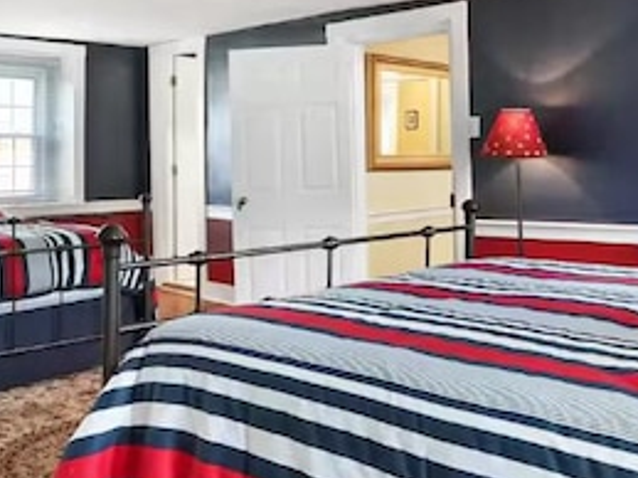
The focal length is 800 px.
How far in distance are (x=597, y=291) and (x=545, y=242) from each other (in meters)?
2.31

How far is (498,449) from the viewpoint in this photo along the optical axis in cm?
123

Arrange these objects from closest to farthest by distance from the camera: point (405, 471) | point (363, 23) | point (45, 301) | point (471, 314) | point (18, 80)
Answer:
point (405, 471), point (471, 314), point (45, 301), point (363, 23), point (18, 80)

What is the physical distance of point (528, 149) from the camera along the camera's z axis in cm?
391

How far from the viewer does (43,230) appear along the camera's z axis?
426 cm

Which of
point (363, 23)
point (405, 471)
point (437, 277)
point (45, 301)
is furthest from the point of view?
point (363, 23)

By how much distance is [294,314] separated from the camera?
6.25ft

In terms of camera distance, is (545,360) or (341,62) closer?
(545,360)

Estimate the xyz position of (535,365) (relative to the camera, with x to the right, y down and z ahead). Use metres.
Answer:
(0.39, 0.22, 1.44)

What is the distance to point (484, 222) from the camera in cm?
458

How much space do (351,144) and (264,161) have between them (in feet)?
2.09

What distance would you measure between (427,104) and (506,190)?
5.89ft

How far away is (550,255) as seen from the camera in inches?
172

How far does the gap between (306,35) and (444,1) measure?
3.71 feet

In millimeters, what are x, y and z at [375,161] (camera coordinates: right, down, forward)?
(395, -544, 5494)

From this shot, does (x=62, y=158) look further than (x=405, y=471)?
Yes

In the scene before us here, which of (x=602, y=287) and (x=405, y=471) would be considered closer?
(x=405, y=471)

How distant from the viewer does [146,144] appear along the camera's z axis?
6.81 meters

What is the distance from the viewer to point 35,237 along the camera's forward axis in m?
4.09

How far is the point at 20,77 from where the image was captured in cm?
621

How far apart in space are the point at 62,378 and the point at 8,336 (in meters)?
0.37

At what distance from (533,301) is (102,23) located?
4.40m

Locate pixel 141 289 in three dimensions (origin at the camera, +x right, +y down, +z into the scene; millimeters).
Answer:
(-930, 252, 4330)
